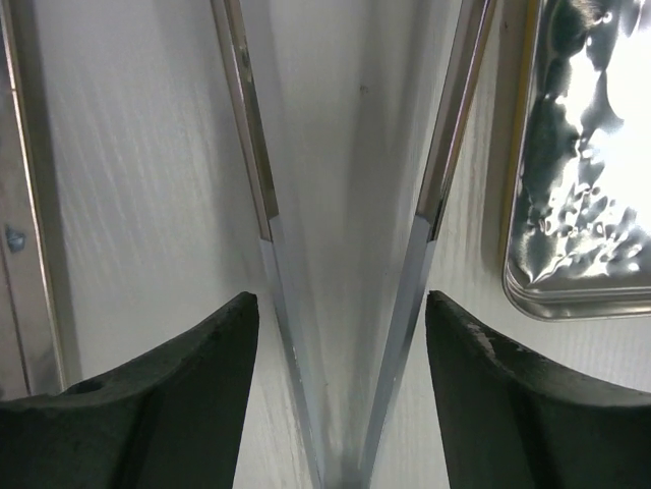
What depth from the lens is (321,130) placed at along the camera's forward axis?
13.4 centimetres

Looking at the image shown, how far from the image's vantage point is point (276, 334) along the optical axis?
0.165 meters

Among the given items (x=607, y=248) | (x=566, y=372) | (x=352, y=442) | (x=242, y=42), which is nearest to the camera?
(x=566, y=372)

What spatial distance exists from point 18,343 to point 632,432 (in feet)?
0.620

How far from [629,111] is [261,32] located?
0.112 m

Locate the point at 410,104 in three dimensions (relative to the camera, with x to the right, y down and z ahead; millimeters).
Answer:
(25, -41, 129)

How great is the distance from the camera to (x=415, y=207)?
0.464 ft

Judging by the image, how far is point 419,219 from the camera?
144 mm

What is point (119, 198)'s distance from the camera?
14.4 centimetres

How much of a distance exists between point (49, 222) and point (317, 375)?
0.108 m

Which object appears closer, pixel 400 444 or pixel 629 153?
pixel 629 153

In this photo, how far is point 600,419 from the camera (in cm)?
4.5

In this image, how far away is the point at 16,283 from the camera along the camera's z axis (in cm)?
14.9

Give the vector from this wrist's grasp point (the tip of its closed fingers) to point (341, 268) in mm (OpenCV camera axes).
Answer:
(0, -11, 4)

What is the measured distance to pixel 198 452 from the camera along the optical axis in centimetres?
8.9

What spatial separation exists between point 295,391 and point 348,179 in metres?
0.089

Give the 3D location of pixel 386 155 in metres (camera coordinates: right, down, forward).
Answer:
(0.019, -0.028, 0.135)

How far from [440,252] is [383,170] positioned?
0.112 feet

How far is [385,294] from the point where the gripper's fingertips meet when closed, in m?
0.018

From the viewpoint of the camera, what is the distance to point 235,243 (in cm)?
15.0

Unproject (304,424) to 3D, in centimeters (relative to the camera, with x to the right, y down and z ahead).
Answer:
(-0.8, 7.5, 18.3)

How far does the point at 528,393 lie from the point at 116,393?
0.065 m

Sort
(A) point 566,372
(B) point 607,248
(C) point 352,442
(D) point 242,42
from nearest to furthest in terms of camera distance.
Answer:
(A) point 566,372
(D) point 242,42
(B) point 607,248
(C) point 352,442

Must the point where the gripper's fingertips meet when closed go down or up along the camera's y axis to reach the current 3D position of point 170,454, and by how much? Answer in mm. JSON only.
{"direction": "down", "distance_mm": 17}

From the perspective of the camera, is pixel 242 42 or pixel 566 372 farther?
pixel 242 42

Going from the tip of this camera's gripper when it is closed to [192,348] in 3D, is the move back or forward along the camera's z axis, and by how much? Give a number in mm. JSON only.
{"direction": "back", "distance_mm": 53}
